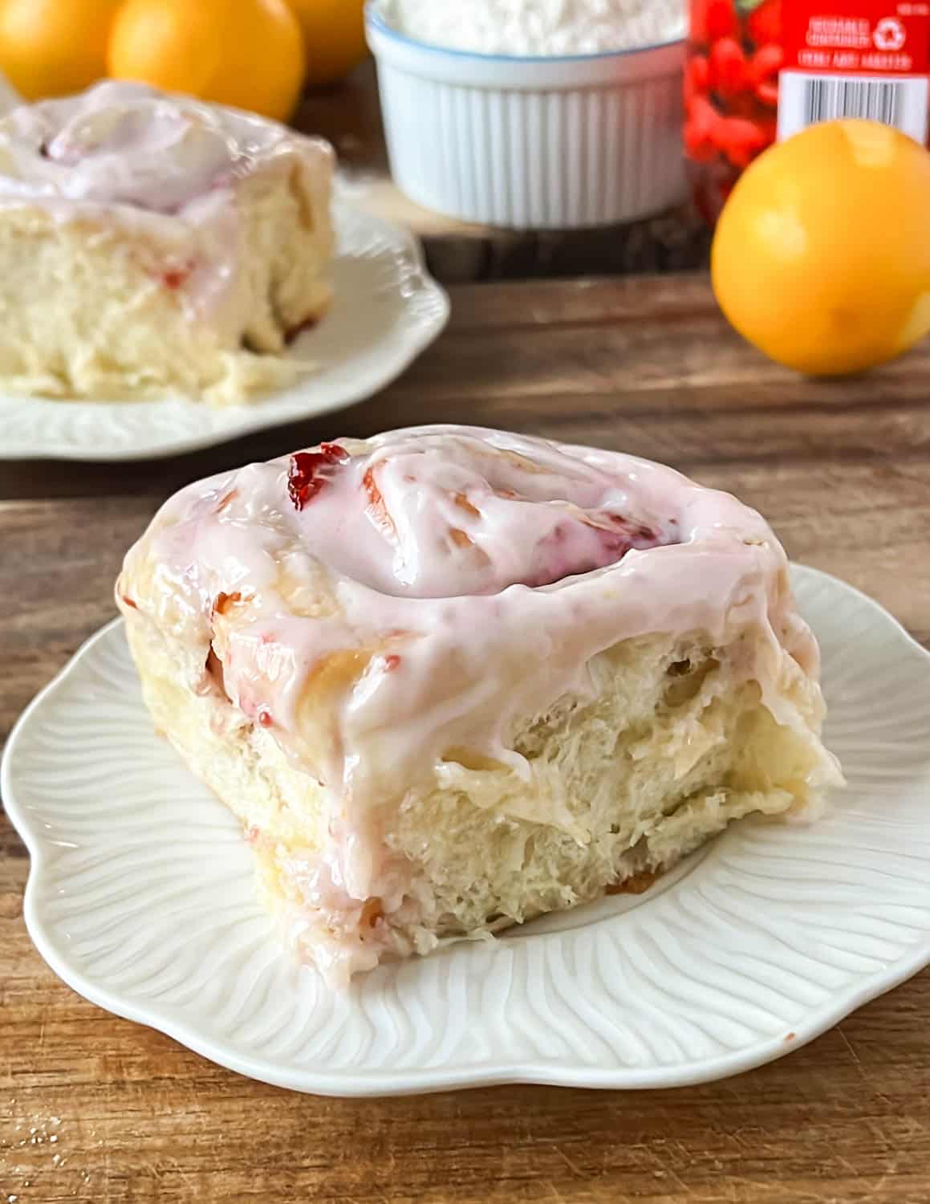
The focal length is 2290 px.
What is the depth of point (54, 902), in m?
0.34
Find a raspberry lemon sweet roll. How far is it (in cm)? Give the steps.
Position in the image: (472, 679)
Opposite edges: (135, 655), (821, 697)
Apparent span = sqrt((821 - 135)^2 + (697 - 655)^2) = 687 px
Physical span ≈ 10.0 cm
Depth = focal length * physical span / apparent span = 2290 * 10.0 / 687 = 33.3 cm
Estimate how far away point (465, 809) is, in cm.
32.5
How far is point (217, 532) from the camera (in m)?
0.34
